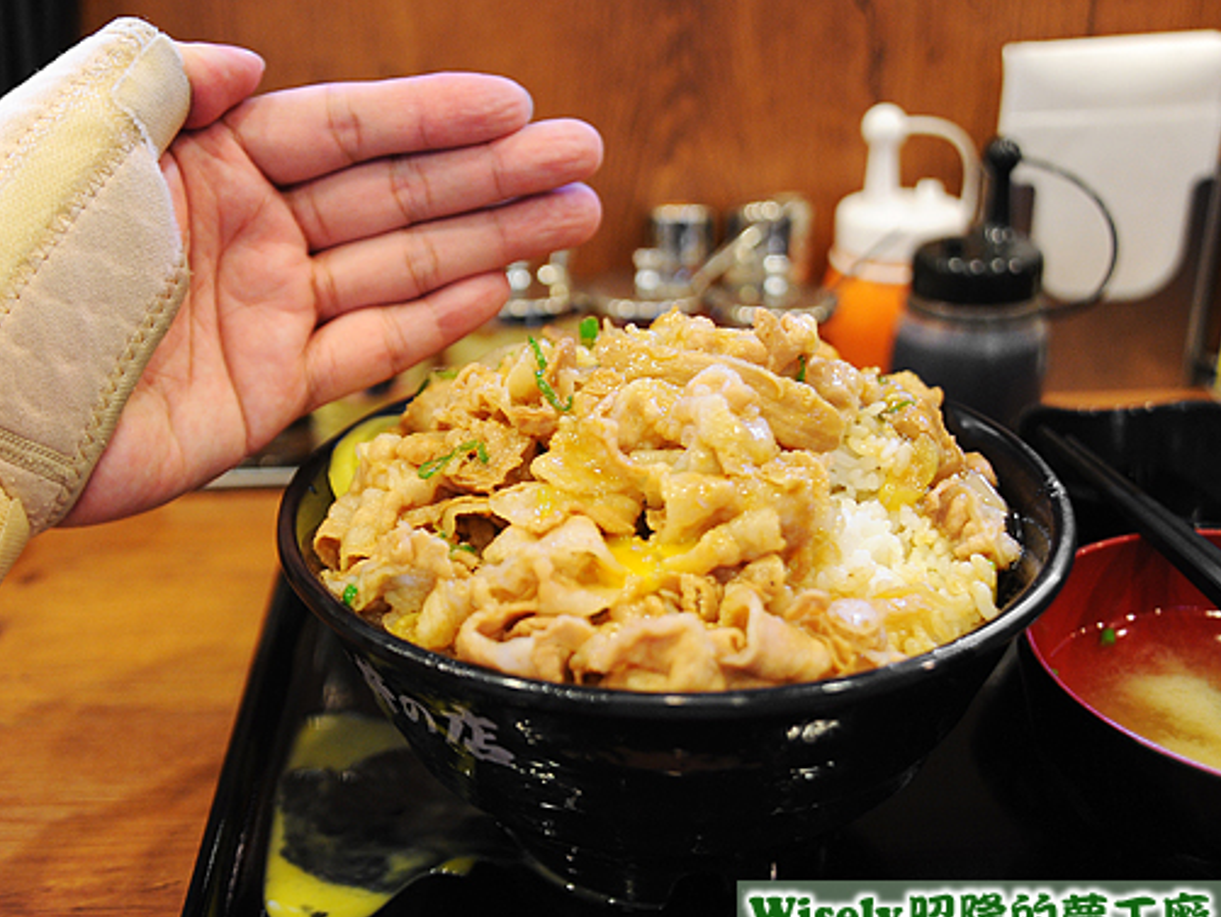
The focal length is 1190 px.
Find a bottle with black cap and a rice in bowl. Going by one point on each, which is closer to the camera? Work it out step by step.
Bottle with black cap: at (978, 307), depth ≈ 52.6 cm
Rice in bowl: at (670, 512), depth ≈ 30.4 cm
Depths: 30.4 < 52.6
Closer: rice in bowl
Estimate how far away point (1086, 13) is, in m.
0.70
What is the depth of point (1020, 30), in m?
0.70
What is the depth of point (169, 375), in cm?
41.2
